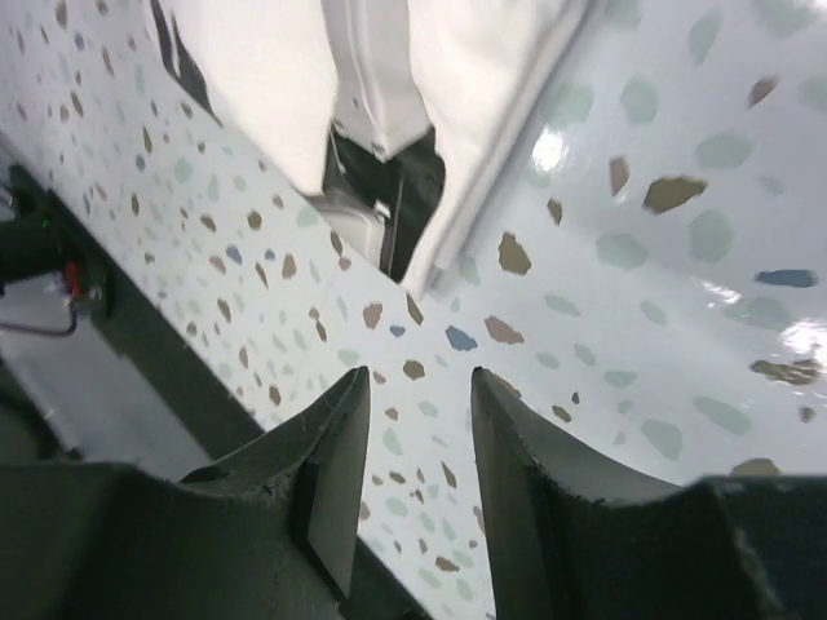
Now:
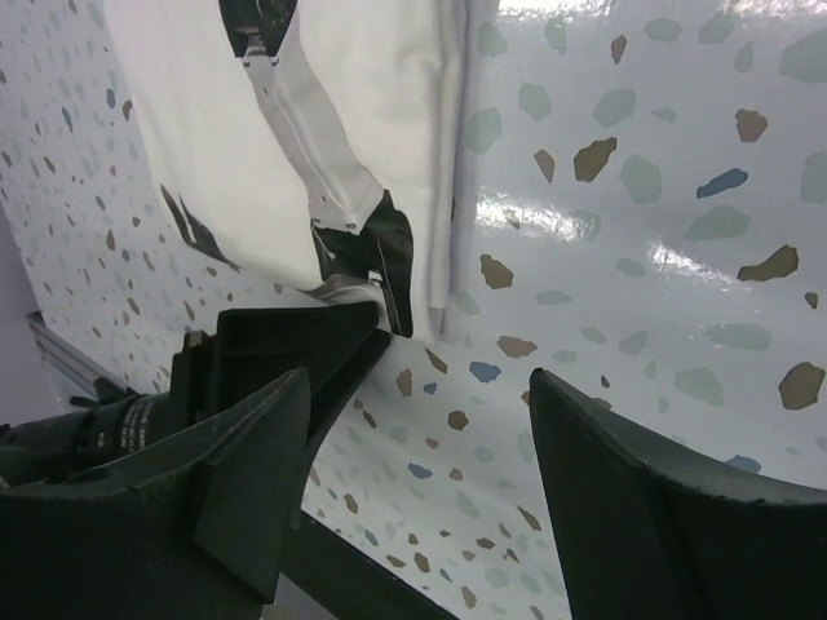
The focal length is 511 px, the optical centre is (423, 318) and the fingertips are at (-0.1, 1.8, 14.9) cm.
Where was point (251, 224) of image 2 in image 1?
[257, 91]
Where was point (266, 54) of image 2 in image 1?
out of view
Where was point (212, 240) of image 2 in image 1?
[202, 87]
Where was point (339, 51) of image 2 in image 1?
out of view
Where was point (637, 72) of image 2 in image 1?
[765, 128]
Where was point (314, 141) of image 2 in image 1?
[368, 30]
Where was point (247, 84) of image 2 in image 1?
out of view
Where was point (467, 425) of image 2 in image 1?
[421, 378]
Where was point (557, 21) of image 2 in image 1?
[713, 22]
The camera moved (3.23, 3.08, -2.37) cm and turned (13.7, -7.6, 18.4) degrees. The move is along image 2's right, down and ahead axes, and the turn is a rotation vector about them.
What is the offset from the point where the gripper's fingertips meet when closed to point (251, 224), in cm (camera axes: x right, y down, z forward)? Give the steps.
Match in image 1: (257, 91)
Lens distortion: small
Without the rotation = (257, 91) rotated by (-13.7, 7.6, -18.4) degrees = (298, 276)
Disparity in y = 276 − 224 = 52 px
Pixels from centre = 276 − 318 = -42 px
Depth = (focal length × move down − pixels from centre × move ahead) / disparity = (511 × 3.08 − (-42) × (-2.37)) / 52 = (1573.88 − 99.54) / 52 = 1474.34 / 52 = 28.4 cm
Right of the camera = (x − centre x) × depth / focal length = (251 − 423) × 28.4 / 511 = -9.6 cm
Down from the camera = (y − centre y) × depth / focal length = (224 − 318) × 28.4 / 511 = -5.2 cm
Offset = (right, down, depth) − fingertips = (-9.6, -5.2, 28.4) − (-0.1, 1.8, 14.9) = (-9.5, -7.0, 13.5) cm
Would the fingertips close on that exact spot? no
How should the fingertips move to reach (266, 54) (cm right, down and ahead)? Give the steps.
Match in image 1: out of view, so can't triangulate
Estimated depth ≈ 24.2 cm
Right of the camera = (x − centre x) × depth / focal length = (266 − 423) × 24.2 / 511 = -7.4 cm
Down from the camera = (y − centre y) × depth / focal length = (54 − 318) × 24.2 / 511 = -12.5 cm
Offset = (right, down, depth) − fingertips = (-7.4, -12.5, 24.2) − (-0.1, 1.8, 14.9) = (-7.3, -14.3, 9.3) cm
Would the fingertips close on that exact spot? no
